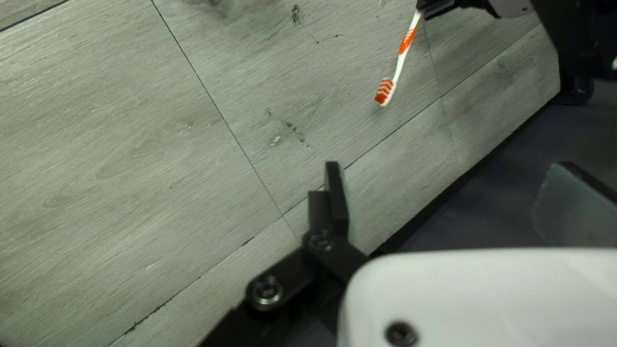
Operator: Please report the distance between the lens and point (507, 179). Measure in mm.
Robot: 639
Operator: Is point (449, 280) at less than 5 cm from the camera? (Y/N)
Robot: N.
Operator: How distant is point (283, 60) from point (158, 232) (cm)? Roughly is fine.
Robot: 24
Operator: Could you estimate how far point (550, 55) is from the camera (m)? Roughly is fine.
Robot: 0.63
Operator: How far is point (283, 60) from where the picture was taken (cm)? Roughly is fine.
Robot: 40
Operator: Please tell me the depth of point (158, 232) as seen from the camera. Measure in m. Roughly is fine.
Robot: 0.38
